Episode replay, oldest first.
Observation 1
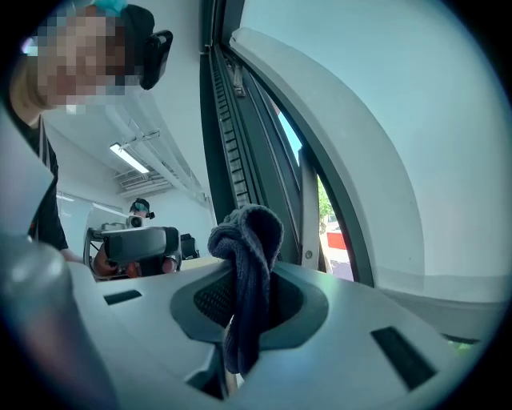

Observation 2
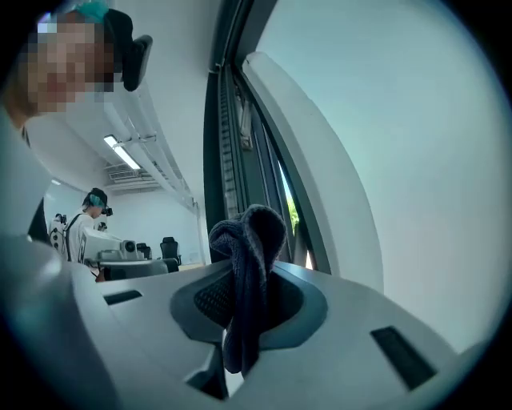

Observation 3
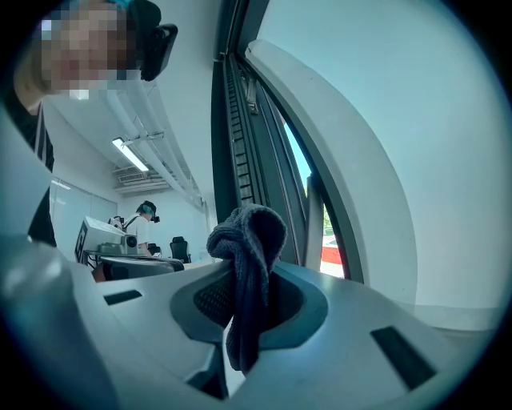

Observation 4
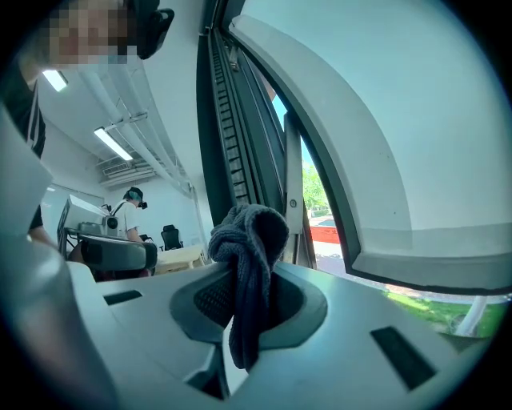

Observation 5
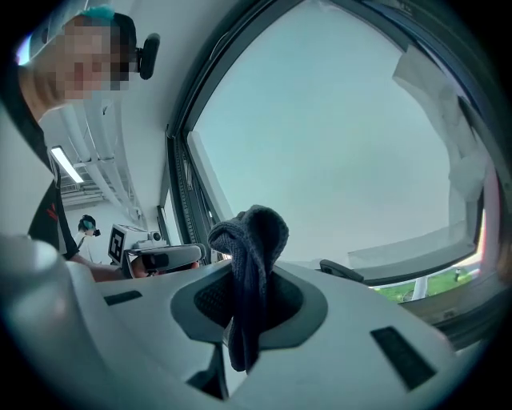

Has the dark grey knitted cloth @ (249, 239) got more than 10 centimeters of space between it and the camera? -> Nope
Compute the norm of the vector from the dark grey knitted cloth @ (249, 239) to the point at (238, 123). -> I get 41.2 centimeters.
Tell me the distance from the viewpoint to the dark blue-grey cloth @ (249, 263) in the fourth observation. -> The camera is 7.6 centimeters from the dark blue-grey cloth @ (249, 263) in the fourth observation.
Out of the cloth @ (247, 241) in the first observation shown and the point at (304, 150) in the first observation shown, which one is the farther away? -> The point at (304, 150) in the first observation shown is farther.
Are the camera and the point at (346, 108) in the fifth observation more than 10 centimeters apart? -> Yep
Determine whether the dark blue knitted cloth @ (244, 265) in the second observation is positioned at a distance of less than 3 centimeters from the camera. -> Nope
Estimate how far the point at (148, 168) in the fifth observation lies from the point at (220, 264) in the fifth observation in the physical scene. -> It's about 114.0 centimeters.
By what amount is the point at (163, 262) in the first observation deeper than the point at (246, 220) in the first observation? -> About 2.4 centimeters.
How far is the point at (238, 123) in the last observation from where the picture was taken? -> Its depth is about 36.4 centimeters.
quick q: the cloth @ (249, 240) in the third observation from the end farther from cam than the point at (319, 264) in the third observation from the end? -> Nope
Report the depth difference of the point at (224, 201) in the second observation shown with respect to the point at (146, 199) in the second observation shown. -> -275.5 centimeters, approximately.
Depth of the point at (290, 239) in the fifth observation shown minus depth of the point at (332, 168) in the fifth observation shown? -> 12.4 centimeters farther.
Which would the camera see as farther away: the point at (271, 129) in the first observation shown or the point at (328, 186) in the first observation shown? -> I think the point at (271, 129) in the first observation shown.
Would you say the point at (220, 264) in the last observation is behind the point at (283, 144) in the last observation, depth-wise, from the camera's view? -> Nope
